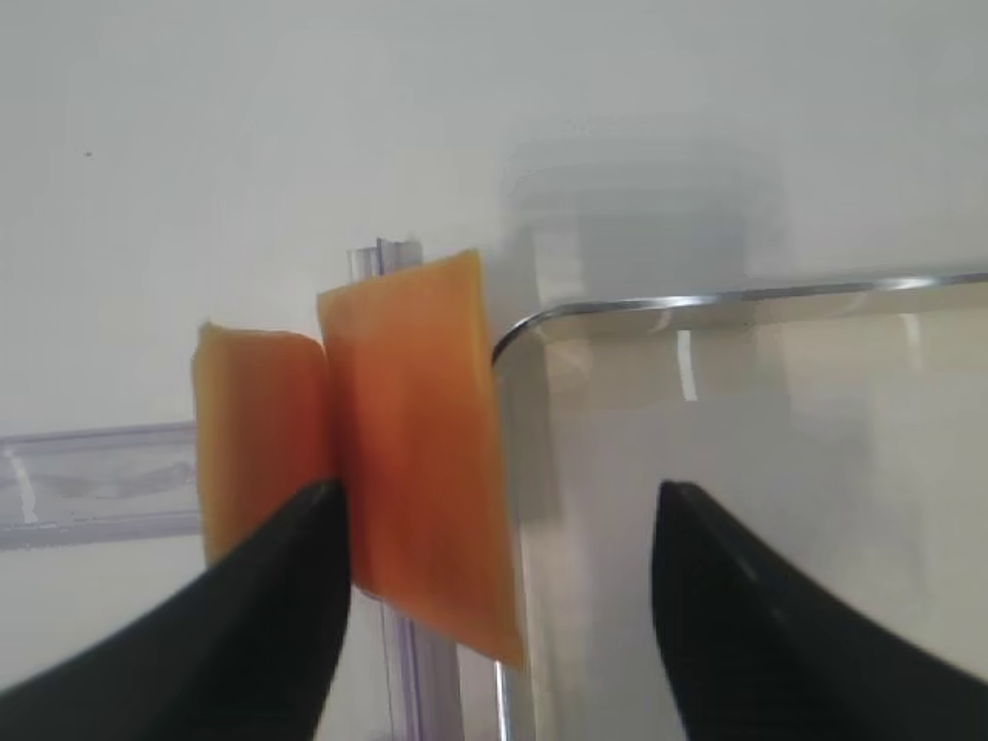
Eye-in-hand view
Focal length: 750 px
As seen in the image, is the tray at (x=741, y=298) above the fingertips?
yes

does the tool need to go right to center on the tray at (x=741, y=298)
yes

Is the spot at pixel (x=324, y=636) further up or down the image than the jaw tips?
down

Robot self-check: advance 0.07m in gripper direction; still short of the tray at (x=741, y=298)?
yes

